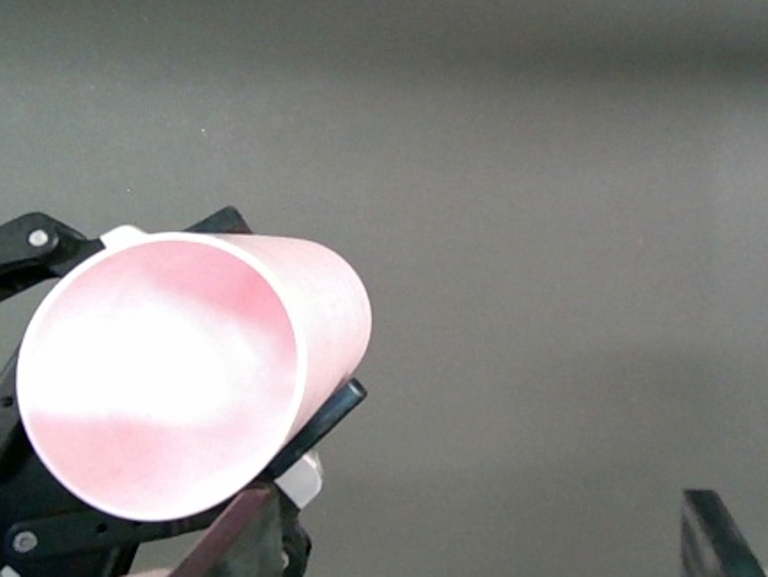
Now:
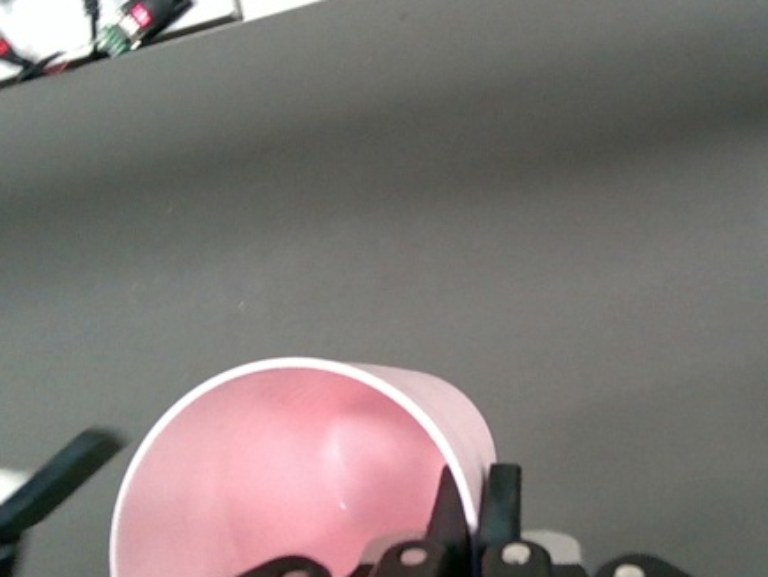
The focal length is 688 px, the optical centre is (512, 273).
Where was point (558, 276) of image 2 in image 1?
[520, 171]
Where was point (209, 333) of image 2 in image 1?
[164, 151]
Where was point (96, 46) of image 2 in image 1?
out of view
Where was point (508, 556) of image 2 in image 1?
on the gripper
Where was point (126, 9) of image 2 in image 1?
out of view
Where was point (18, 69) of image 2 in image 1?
out of view
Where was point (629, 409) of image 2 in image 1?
[558, 307]
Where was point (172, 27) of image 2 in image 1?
out of view
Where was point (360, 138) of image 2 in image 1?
out of view
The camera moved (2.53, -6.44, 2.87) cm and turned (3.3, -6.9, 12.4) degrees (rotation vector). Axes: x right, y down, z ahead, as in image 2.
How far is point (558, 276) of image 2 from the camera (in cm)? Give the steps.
Same point in image 1: (520, 171)
Lens distortion: small
With the camera's turn undone = (520, 171) rotated by (-3.3, 6.9, -12.4) degrees = (584, 202)
Disparity in y = 202 - 276 = -74 px
Pixels from centre = 202 - 273 = -71 px
Depth = (focal length * move down - pixels from centre * move ahead) / disparity = (688 * (-6.44) - (-71) * 2.87) / (-74) = (-4430.72 - (-203.77)) / (-74) = -4226.95 / (-74) = 57.1 cm
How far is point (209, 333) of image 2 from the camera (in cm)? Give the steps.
Same point in image 1: (164, 151)
Lens distortion: small
With the camera's turn undone = (164, 151) rotated by (-3.3, 6.9, -12.4) degrees = (251, 261)
Disparity in y = 261 - 333 = -72 px
Pixels from centre = 261 - 273 = -12 px
Depth = (focal length * move down - pixels from centre * move ahead) / disparity = (688 * (-6.44) - (-12) * 2.87) / (-72) = (-4430.72 - (-34.44)) / (-72) = -4396.28 / (-72) = 61.1 cm
